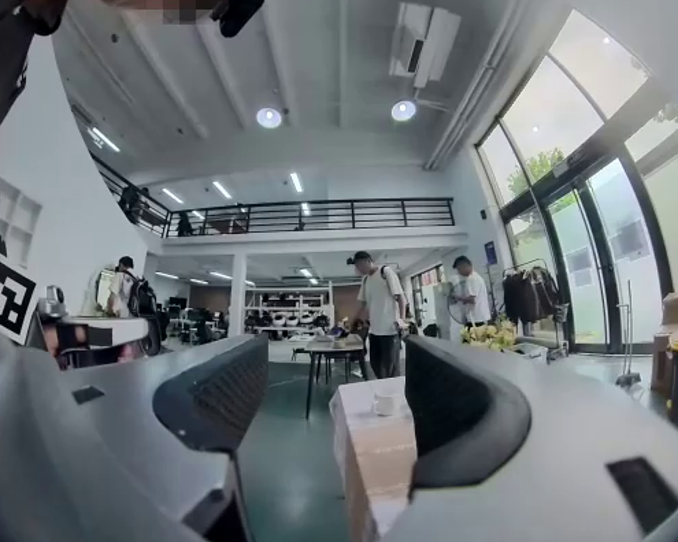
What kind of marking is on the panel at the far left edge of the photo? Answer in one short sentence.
It has a black and white pattern of square blocks, like a printed marker.
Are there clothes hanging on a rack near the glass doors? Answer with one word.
Yes
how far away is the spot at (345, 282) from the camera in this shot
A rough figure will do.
about 8.1 m
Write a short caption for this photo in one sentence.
A gripper's-eye view of a bright, high-ceilinged workspace with people standing among tables and equipment.
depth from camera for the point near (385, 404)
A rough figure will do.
about 0.7 m
